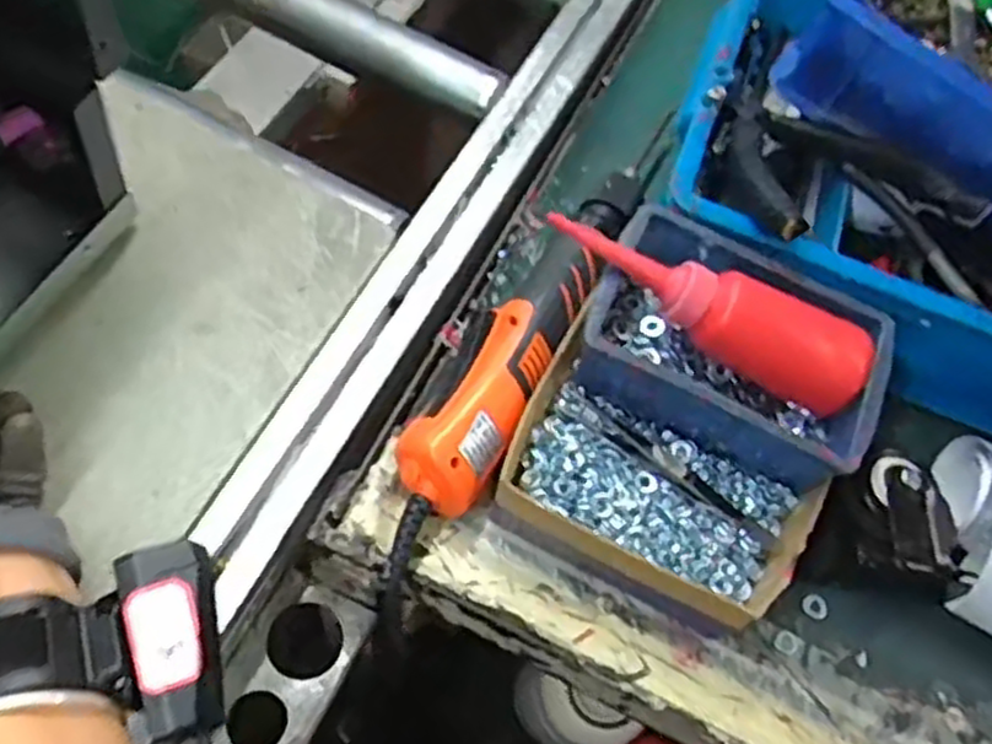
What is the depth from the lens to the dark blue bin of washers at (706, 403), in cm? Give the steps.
Edges: (598, 286), (877, 425)
Real size across the line of sight: about 15.7 cm
Apparent size = sqrt((877 - 598)^2 + (425 - 286)^2) = 312 px
Focal length: about 880 px
Depth = focal length * real size / apparent size = 880 * 15.7 / 312 = 44.3 cm
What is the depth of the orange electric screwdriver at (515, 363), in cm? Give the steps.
Edges: (617, 172), (427, 503)
Real size across the line of sight: about 20.5 cm
Apparent size = sqrt((617 - 427)^2 + (503 - 172)^2) = 382 px
Depth = focal length * real size / apparent size = 880 * 20.5 / 382 = 47.2 cm
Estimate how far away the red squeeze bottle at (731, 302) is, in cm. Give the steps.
Edges: (547, 220), (870, 373)
Real size across the line of sight: about 17.4 cm
Apparent size = sqrt((870 - 547)^2 + (373 - 220)^2) = 357 px
Depth = focal length * real size / apparent size = 880 * 17.4 / 357 = 42.9 cm
